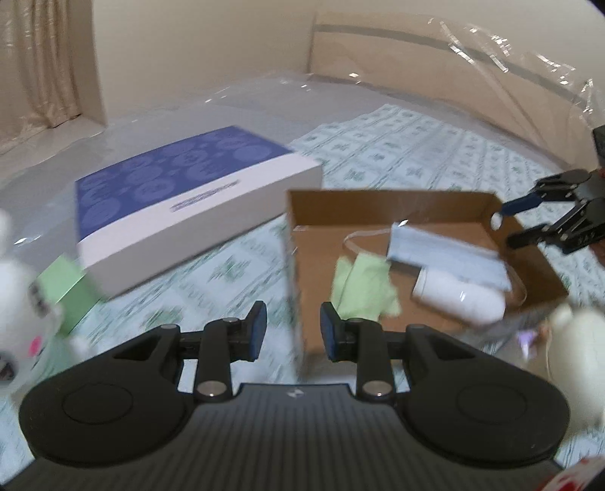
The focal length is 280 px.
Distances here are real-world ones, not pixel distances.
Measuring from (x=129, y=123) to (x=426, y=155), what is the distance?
2.989 ft

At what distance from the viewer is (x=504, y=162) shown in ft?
2.16

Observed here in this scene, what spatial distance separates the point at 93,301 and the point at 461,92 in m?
1.49

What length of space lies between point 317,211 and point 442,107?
112.1 cm

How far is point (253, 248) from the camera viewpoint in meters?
0.35

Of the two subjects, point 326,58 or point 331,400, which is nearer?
point 331,400

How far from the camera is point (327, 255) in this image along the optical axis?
13.48 inches

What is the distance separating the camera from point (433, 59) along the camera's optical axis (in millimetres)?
1040

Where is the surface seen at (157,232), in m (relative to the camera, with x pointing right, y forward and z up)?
(-0.150, 0.285, 0.007)

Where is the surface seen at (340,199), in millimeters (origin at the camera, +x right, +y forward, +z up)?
(59, 351, 50)

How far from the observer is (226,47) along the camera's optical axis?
1.03 m

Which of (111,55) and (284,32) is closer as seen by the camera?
(111,55)

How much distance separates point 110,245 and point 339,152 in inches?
18.25

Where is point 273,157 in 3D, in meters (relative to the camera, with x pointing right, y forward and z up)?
(-0.031, 0.420, 0.125)

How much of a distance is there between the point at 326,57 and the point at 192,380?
66.60 inches

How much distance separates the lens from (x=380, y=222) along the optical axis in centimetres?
38.2

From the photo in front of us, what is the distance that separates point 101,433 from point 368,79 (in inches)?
63.70

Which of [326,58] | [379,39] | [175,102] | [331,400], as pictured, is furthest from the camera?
[326,58]

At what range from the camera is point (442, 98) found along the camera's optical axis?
1109 mm

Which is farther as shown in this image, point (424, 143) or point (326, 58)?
point (326, 58)

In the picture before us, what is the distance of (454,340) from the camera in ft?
0.26

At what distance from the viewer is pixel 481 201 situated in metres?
0.37

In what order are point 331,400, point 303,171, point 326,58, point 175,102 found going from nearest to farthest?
point 331,400 < point 303,171 < point 175,102 < point 326,58
